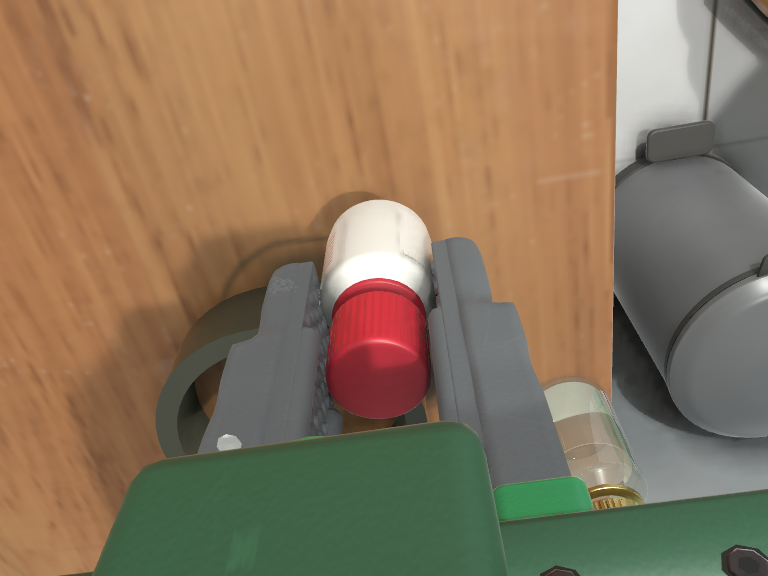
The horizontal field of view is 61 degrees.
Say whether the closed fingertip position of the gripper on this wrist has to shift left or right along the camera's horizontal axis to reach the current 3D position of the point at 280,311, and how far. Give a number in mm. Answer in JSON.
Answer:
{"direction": "left", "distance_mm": 21}

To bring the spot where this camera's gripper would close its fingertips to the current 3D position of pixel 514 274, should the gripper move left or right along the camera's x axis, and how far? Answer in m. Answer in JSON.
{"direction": "right", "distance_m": 0.043}

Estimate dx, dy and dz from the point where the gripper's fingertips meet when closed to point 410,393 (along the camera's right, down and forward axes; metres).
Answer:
(0.006, 0.018, -0.031)

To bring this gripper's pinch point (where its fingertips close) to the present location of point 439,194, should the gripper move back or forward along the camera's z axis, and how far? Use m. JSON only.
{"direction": "forward", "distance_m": 0.039}

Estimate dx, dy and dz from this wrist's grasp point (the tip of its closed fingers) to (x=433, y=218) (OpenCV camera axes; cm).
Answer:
(1.6, -2.4, 4.3)

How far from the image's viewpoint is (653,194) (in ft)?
2.98

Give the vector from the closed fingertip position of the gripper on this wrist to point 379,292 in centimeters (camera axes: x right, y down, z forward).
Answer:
(0.0, -0.2, -2.4)

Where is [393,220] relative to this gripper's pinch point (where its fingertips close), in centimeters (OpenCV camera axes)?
(0.3, -1.9, -0.2)

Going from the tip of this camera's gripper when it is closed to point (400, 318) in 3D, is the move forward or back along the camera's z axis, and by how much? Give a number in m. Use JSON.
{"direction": "back", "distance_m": 0.030}

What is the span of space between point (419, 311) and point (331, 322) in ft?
0.07

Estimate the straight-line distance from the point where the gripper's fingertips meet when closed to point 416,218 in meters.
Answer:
0.02

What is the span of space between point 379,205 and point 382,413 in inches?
2.21

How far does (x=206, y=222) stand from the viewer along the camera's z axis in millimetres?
202

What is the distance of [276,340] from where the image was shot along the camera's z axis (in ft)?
0.41

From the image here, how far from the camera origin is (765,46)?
905 mm

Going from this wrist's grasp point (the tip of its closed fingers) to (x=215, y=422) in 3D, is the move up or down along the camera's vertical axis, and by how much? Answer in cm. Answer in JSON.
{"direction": "down", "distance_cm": 2.0}

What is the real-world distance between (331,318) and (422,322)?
0.02 m

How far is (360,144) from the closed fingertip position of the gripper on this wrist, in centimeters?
5.4

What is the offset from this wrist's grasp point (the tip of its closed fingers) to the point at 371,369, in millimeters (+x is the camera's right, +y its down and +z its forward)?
(-2, 13, -34)

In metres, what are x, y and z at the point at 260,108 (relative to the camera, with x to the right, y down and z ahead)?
(-0.035, -0.051, 0.183)
